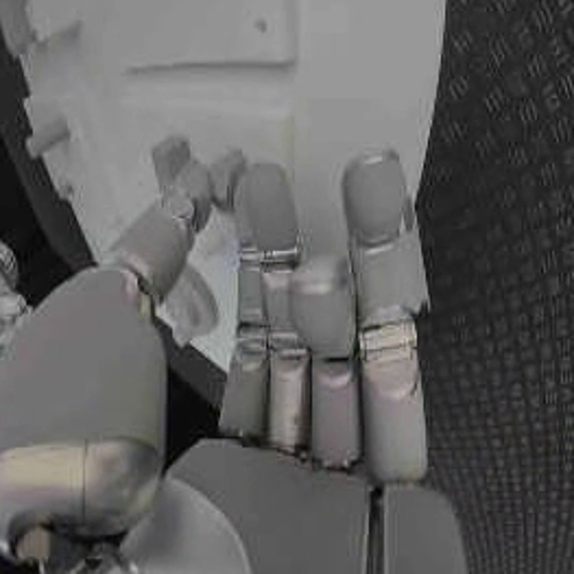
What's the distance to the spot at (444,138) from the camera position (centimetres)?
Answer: Roughly 9.3 centimetres.
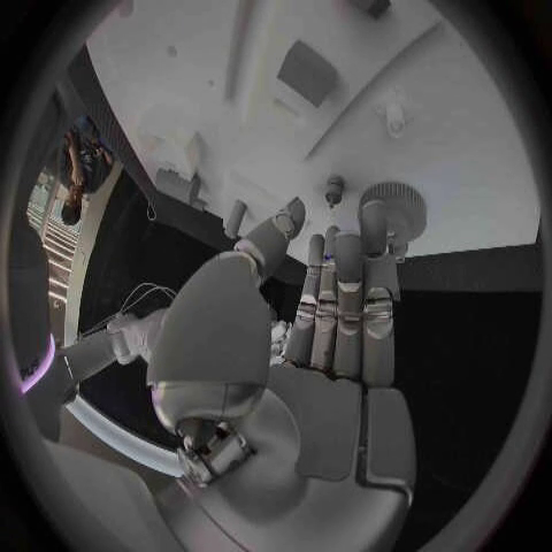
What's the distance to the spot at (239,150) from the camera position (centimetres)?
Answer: Roughly 11.8 centimetres.
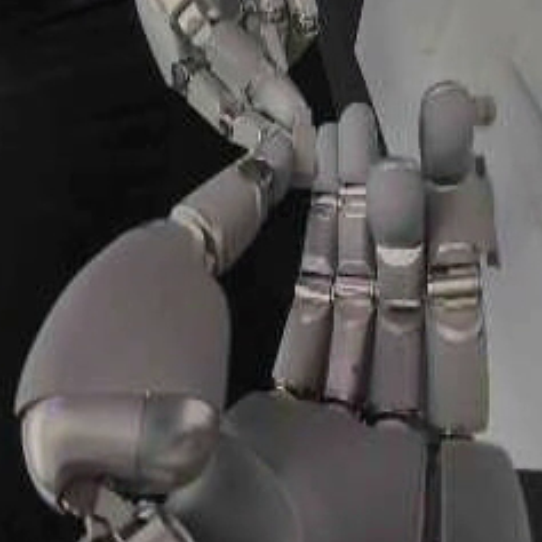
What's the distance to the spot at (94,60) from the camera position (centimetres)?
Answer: Roughly 83.9 centimetres.
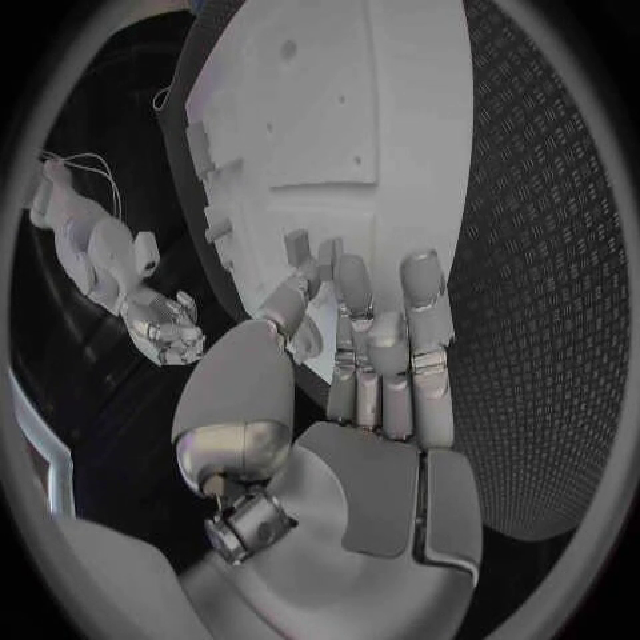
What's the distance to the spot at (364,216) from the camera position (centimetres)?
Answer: Roughly 10.3 centimetres.
